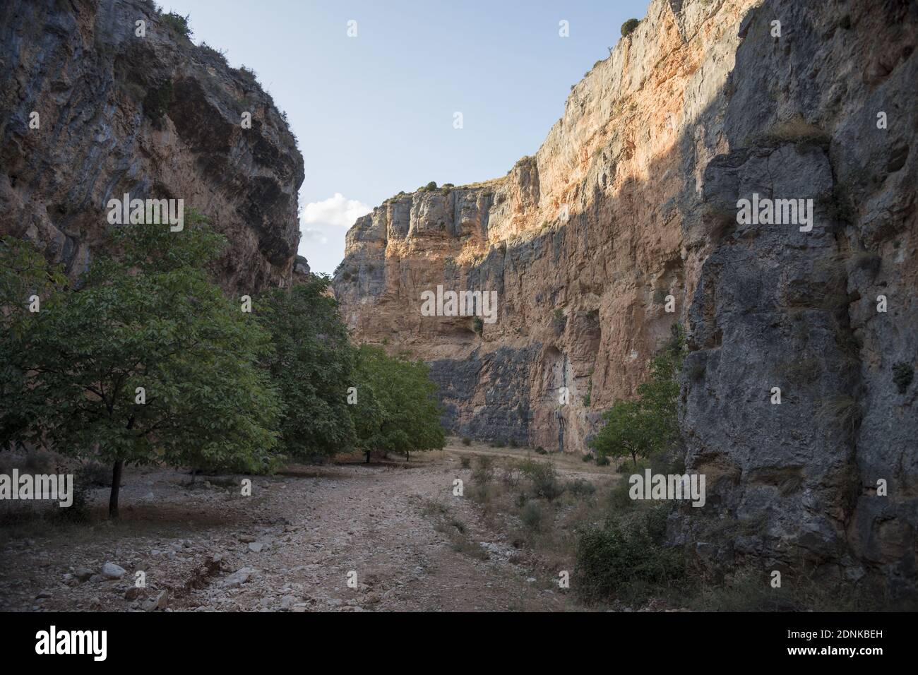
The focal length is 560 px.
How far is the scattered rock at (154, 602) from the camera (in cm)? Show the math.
Endpoints: (143, 609), (168, 594)
Real span ~ 36.5 cm
Apparent span = sqrt((168 - 143)**2 + (609 - 594)**2) = 29 px
Distance from the camera = focal length * real span / apparent span = 560 * 36.5 / 29 = 704.8 cm
